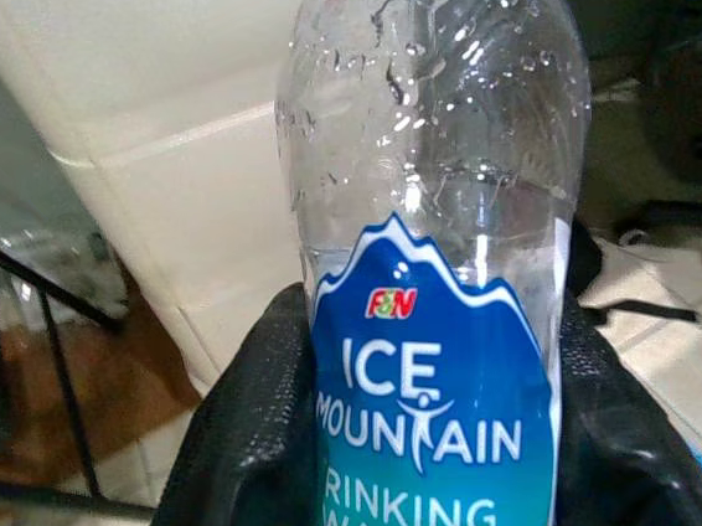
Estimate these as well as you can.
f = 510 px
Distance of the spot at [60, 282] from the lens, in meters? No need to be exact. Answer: 0.88
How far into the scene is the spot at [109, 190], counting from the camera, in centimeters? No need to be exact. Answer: 37
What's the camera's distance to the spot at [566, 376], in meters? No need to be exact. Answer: 0.06
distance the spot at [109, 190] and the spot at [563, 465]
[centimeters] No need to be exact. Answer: 37
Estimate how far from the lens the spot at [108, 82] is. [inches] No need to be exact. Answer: 13
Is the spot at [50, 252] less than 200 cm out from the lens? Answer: yep
